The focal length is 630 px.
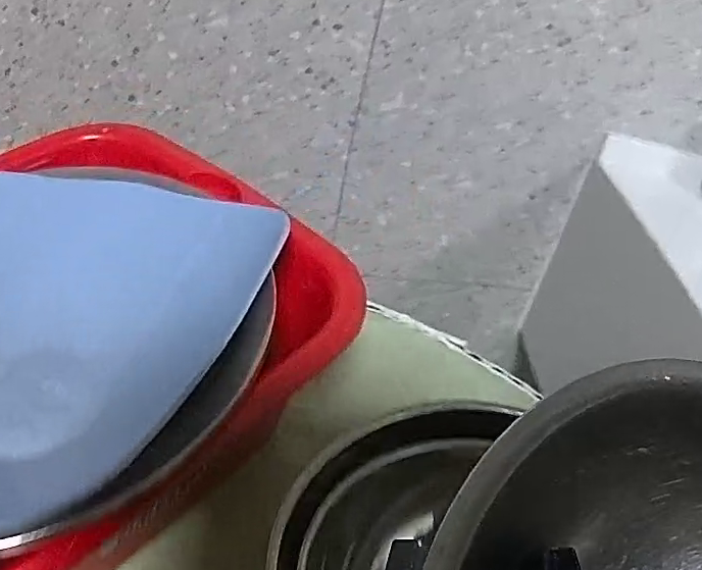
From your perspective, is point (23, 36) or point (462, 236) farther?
point (462, 236)

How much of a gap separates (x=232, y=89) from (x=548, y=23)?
50.1 cm

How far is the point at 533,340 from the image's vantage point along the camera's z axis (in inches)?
49.64

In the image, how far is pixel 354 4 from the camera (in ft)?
2.934

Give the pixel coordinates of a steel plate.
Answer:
(238,380)

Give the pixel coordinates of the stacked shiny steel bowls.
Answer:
[357, 528]

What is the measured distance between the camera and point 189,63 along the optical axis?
91.8cm

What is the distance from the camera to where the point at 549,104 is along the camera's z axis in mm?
1025

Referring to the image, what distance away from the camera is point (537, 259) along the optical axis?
4.035 feet

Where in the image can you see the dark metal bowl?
[668, 508]

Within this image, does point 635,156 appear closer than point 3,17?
No

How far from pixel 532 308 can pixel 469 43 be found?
1.937 feet

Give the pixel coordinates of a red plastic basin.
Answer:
(316,324)

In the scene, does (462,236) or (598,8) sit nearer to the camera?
(598,8)

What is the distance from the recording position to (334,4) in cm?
89.1

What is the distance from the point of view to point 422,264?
3.964ft

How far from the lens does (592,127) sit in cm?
105.9

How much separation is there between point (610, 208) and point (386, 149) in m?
0.387

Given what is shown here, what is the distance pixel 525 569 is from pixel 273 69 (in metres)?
0.931

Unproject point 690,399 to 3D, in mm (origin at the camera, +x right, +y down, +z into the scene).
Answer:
(71, 23, 119)

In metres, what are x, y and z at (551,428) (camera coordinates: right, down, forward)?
(0.036, 0.026, 0.108)

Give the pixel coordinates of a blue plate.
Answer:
[20,355]
